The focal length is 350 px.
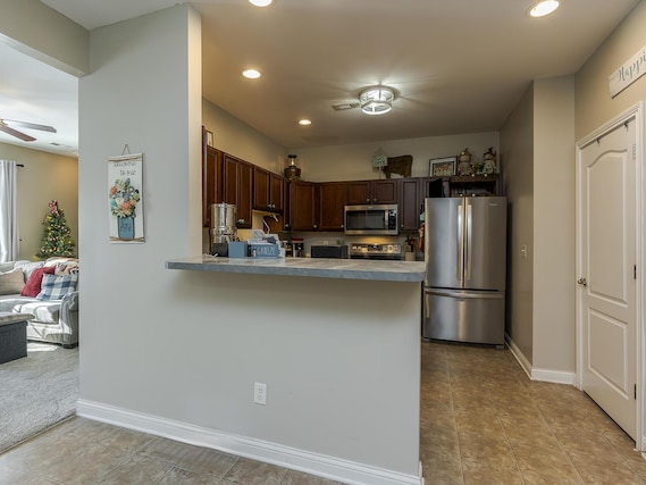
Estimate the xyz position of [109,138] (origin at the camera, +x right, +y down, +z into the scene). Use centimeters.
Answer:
(-144, -70, 231)

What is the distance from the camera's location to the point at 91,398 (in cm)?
239

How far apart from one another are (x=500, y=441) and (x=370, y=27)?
9.31ft

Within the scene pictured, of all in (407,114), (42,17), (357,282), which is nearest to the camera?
(357,282)

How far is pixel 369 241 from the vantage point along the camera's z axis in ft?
17.3

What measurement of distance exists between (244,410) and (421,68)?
2.92 m

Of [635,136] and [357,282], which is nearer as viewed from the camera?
[357,282]

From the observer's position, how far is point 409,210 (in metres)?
4.87

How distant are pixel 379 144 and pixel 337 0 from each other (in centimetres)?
321

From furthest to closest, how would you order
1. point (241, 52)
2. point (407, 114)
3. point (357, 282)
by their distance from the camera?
point (407, 114)
point (241, 52)
point (357, 282)

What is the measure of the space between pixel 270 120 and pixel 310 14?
6.88ft

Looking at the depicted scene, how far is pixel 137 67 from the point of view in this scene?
2.25 meters

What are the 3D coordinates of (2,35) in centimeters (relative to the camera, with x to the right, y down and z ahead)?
(-180, -116, 193)

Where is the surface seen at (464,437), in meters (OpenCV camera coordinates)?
(0.91, 1.25, 2.22)

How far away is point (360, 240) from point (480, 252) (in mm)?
1847

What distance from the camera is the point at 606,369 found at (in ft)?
8.25

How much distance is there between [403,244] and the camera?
201 inches

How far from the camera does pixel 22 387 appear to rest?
2.88m

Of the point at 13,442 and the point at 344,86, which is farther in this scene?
the point at 344,86

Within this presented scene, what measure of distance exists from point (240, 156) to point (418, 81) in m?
2.24

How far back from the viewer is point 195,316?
2109mm

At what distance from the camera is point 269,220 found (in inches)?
194

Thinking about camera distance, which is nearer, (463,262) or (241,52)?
(241,52)
